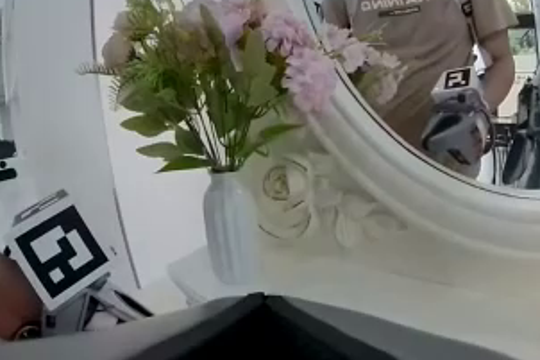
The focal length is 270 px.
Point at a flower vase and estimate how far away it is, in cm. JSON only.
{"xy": [231, 210], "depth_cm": 26.8}
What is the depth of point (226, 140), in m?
0.27
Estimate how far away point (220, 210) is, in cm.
26.7
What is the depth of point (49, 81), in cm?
65.2
